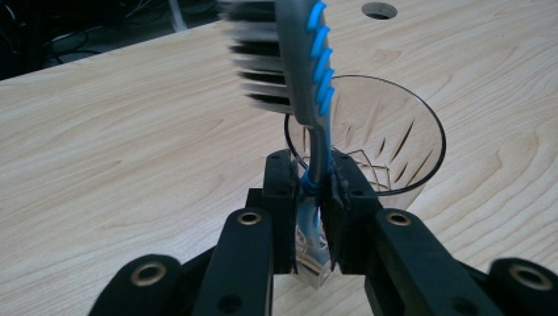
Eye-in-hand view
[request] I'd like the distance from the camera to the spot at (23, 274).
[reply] The spot at (23, 274) sits 19.6 cm from the camera.
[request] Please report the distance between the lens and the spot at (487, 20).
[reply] From the lens, the spot at (487, 20) is about 38.6 cm away.
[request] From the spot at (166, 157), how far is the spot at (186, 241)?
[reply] The spot at (166, 157) and the spot at (186, 241) are 8.3 cm apart.
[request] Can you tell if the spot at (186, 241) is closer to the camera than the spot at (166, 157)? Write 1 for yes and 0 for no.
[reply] 1
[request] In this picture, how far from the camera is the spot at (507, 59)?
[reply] The camera sees the spot at (507, 59) at a depth of 33.5 cm.
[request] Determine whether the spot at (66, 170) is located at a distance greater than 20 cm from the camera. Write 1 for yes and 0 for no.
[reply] 1
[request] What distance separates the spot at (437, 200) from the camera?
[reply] In this image, the depth of the spot at (437, 200) is roughly 22.8 cm.
